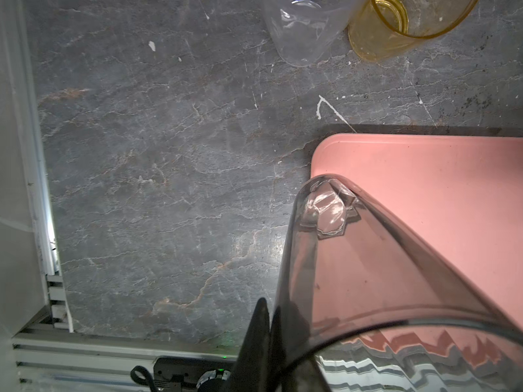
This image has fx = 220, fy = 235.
Q1. The surface at (39, 345) further away than the tray at (473, 203)? Answer yes or no.
A1. Yes

Q2. Say the depth of the surface at (414, 214). I need it in millimeters.
A2. 264

Q3. The surface at (72, 138) or the surface at (374, 84), farther from camera?
A3. surface at (72, 138)

Q4. In this picture, how far from the camera is the surface at (63, 20) in millimeters?
A4. 263

Q5. Please determine how far apart the tray at (473, 203) and the surface at (374, 84) are. I need it in millimeters.
A5. 186

Q6. What's the straight distance from the surface at (39, 345) over to the surface at (242, 255) in millimeters?
A6. 350

